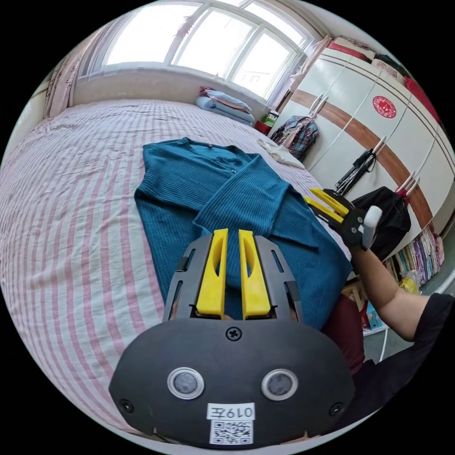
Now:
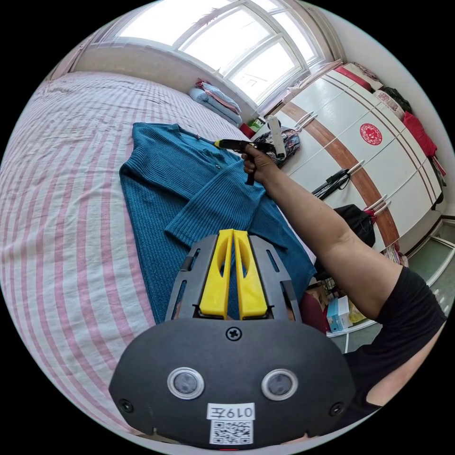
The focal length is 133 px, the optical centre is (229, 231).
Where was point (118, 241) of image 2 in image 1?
[139, 263]
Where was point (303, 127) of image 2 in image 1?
[317, 113]
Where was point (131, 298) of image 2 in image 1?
[152, 315]
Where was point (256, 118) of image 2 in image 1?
[268, 113]
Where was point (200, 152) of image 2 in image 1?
[214, 161]
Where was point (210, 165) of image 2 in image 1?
[225, 171]
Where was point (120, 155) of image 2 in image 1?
[134, 180]
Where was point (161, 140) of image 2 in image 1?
[172, 156]
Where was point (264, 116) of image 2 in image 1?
[276, 109]
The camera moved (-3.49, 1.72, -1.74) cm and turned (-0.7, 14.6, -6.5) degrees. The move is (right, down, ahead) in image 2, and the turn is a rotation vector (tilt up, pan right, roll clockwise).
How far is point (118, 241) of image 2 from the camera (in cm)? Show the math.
In image 1: (139, 263)
Lens distortion: too large to triangulate
Depth ≈ 18.0 cm
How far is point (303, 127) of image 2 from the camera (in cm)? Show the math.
In image 1: (317, 113)
Lens distortion: too large to triangulate
Depth ≈ 181.9 cm
